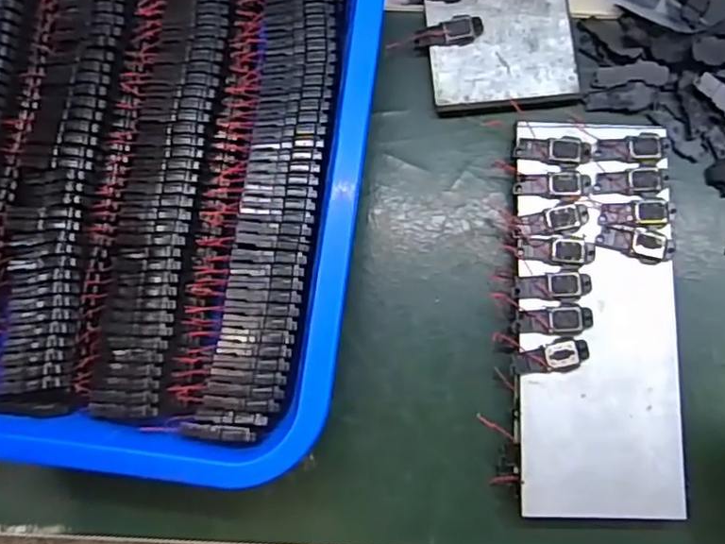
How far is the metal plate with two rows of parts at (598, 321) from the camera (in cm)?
32.8
